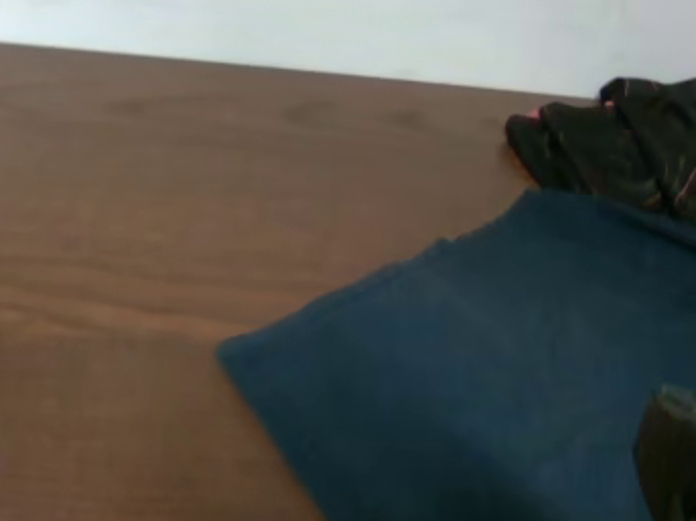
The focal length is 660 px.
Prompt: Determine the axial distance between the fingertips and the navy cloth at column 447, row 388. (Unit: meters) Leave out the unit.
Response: 0.173

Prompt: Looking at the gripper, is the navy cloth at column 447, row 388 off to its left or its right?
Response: right

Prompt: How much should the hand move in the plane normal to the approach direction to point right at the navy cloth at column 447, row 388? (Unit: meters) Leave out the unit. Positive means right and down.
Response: (0.064, 0.138)

